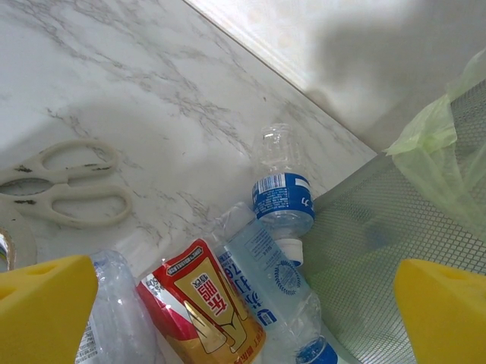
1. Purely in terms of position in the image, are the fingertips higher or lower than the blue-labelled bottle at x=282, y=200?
Lower.
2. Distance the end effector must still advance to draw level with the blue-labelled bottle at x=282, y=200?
7.0 inches.
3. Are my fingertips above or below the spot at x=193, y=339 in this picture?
Above.
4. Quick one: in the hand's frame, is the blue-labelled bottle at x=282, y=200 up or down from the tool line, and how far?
3.5 inches down.
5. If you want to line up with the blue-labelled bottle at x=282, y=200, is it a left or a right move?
Right.
